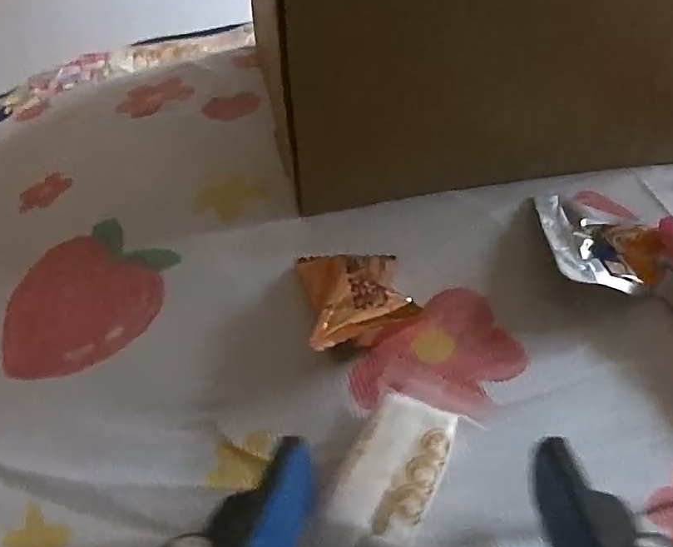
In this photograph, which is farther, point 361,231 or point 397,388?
point 361,231

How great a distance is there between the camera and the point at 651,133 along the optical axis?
21.0cm

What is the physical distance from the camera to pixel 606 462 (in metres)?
0.123

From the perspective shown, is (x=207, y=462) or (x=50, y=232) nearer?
(x=207, y=462)

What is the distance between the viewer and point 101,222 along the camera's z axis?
218 millimetres

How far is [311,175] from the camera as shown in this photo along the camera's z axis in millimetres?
192

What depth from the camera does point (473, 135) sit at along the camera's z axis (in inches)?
7.63

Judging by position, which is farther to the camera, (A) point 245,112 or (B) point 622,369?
(A) point 245,112

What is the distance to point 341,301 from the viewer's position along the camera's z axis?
0.145 m

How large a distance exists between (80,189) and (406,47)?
0.177 m

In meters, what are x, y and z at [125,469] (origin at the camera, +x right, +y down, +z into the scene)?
(-0.064, 0.055, 0.134)

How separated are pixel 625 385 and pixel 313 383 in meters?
0.098

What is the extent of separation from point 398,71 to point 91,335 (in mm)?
142

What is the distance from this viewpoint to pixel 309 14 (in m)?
0.146

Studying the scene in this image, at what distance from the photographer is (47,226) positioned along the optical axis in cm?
22.1

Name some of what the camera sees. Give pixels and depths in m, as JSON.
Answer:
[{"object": "flowered bed sheet", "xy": [97, 396], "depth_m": 0.152}, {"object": "white snack packet", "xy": [390, 498], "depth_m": 0.113}, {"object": "orange packet", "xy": [352, 301], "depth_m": 0.145}]

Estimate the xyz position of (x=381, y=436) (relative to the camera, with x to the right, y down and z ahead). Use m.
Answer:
(0.010, 0.040, 0.122)

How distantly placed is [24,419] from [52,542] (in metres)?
0.046
